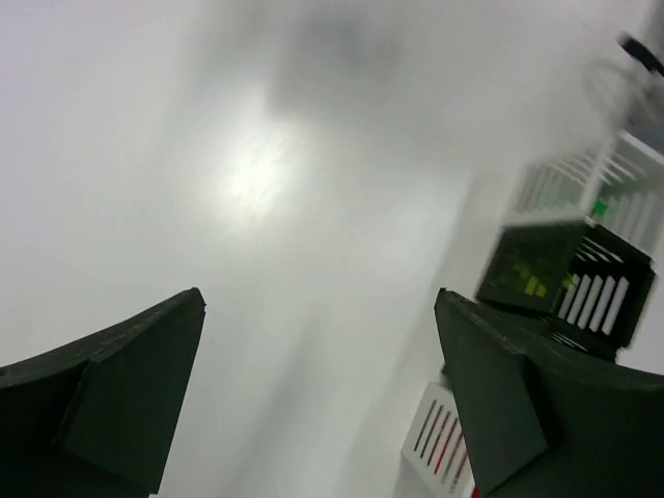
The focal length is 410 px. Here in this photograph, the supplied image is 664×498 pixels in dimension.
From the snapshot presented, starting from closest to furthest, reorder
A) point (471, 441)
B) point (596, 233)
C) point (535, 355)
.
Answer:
point (535, 355), point (471, 441), point (596, 233)

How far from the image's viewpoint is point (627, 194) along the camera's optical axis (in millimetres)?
377

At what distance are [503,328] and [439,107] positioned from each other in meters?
0.339

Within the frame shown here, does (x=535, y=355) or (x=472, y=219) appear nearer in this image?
(x=535, y=355)

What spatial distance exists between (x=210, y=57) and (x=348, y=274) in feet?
0.734

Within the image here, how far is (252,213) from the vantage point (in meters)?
0.354

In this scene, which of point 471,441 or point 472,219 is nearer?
point 471,441

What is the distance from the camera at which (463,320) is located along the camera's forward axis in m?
0.118

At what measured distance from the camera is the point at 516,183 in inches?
16.46

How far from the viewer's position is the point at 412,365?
0.389m

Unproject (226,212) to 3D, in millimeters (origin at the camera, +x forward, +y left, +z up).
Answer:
(349, 94, 32)

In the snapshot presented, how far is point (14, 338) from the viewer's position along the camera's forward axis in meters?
0.311

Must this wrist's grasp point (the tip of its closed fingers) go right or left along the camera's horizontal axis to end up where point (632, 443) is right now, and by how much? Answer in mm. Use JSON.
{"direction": "right", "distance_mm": 48}

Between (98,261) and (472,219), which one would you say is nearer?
(98,261)

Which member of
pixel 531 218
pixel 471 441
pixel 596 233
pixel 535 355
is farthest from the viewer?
pixel 531 218

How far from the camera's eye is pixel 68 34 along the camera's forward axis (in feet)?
1.051

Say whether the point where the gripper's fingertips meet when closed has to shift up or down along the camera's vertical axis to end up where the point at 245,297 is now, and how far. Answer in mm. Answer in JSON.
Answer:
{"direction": "down", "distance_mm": 23}

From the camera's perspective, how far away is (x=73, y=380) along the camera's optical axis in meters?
0.077

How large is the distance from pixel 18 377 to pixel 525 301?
0.338m

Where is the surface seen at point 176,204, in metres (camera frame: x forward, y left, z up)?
(0.339, 0.133, 0.037)

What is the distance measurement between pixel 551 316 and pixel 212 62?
0.345m

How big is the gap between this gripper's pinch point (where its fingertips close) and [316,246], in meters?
0.220

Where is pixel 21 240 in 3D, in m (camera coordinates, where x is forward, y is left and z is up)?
(0.312, 0.244, 0.007)

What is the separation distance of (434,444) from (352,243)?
18.9 cm

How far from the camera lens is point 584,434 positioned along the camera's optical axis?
6.2 centimetres

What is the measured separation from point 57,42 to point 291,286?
0.888ft

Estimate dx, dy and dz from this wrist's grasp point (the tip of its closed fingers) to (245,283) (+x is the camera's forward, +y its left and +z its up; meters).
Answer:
(0.203, 0.072, -0.011)
